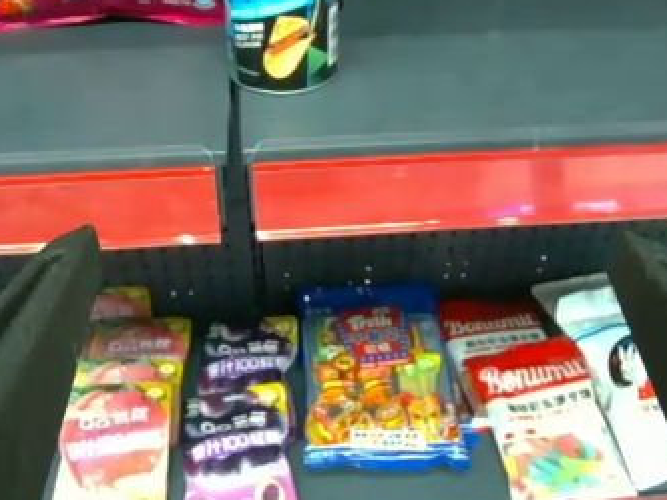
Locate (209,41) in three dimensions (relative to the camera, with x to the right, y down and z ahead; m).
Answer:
(-0.084, -0.142, 0.452)

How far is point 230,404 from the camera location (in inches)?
26.94

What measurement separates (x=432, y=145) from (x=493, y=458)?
1.425 feet

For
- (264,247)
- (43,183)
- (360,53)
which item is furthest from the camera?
(264,247)

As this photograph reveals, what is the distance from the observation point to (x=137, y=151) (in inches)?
13.01

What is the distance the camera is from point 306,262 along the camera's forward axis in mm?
782

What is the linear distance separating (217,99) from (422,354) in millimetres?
427

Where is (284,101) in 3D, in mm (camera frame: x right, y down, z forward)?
(-28, -84, 379)

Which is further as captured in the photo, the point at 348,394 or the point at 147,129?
the point at 348,394

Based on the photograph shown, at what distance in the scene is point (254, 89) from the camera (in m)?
0.391

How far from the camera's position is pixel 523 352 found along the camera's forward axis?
2.355 ft

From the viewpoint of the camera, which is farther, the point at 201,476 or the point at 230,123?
the point at 201,476

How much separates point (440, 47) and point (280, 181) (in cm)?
17.7

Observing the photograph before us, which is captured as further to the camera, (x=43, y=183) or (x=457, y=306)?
(x=457, y=306)

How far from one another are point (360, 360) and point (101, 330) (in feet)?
0.983

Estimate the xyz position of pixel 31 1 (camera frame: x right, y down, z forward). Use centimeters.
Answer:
(-20.8, -17.1, 45.1)

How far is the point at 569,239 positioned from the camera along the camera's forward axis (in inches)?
32.56

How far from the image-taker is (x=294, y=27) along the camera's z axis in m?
0.367

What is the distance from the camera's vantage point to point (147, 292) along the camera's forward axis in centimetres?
77.7

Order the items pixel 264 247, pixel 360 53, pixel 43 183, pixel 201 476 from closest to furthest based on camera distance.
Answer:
pixel 43 183 < pixel 360 53 < pixel 201 476 < pixel 264 247

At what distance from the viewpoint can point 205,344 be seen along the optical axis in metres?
0.741

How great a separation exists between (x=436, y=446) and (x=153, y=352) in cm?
32.0

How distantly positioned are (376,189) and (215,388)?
16.98 inches
